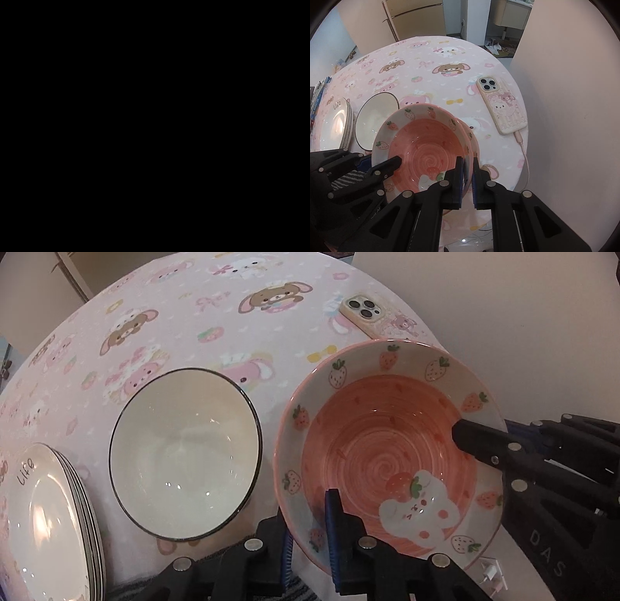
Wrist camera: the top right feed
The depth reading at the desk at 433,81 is 27 cm.
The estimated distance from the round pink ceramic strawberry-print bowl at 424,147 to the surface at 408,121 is 4 cm.
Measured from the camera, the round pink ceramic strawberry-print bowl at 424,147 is 16 cm away.
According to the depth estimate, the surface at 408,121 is 14 cm from the camera.
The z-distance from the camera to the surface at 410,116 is 13 cm.
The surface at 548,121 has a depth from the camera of 32 cm.
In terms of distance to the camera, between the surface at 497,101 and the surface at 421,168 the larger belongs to the surface at 497,101.
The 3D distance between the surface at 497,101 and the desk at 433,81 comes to 16 cm.
